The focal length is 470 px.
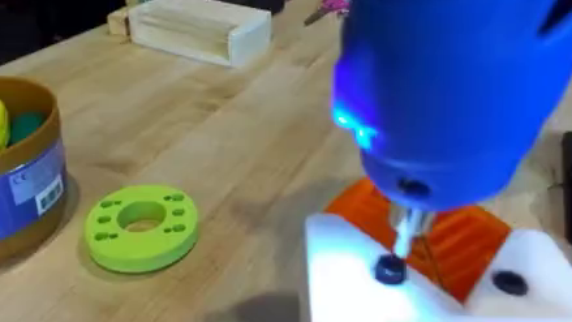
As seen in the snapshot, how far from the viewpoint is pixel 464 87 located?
0.331 ft

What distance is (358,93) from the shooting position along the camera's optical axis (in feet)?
0.295

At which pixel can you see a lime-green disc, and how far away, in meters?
[142, 226], 0.396 meters

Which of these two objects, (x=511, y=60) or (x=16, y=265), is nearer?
(x=511, y=60)

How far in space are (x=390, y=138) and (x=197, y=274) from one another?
0.294 m

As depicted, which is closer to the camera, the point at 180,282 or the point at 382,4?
the point at 382,4

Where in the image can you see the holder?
(443,313)

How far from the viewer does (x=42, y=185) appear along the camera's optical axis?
1.145 feet

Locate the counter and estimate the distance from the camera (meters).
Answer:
[249,116], 0.561 meters

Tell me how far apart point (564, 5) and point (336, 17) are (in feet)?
2.702

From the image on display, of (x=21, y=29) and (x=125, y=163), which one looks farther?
(x=21, y=29)

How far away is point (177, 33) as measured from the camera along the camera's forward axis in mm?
691

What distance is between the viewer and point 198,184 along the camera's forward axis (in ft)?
1.481

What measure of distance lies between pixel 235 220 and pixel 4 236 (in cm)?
17.3

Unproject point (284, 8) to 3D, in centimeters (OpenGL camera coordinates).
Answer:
(-0.2, 29.4, -90.9)

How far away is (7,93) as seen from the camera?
15.72 inches

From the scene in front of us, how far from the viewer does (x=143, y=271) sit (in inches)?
14.18

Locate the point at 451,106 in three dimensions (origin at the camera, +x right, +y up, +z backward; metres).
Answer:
(0.036, 0.012, -0.104)

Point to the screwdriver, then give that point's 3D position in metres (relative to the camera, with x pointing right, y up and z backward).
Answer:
[484,39], at (0.039, 0.024, -0.094)

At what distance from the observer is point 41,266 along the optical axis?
14.18 inches

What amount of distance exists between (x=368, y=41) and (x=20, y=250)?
0.350 meters
